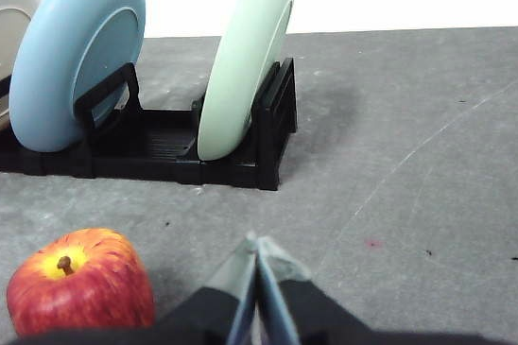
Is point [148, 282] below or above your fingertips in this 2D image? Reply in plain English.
Point [148, 282] appears below the fingertips in the 2D image.

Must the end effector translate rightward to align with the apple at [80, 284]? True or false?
False.

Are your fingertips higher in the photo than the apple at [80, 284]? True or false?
True.

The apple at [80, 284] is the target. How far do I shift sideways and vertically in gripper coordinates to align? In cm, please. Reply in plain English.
In the end effector's frame, pointing the fingers straight at the apple at [80, 284] calls for a shift of 8.5 centimeters to the left and 5.5 centimeters down.

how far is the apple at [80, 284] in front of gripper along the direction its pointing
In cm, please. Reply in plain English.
The fingertips would come level with the apple at [80, 284] after a forward move of 5.6 centimeters.

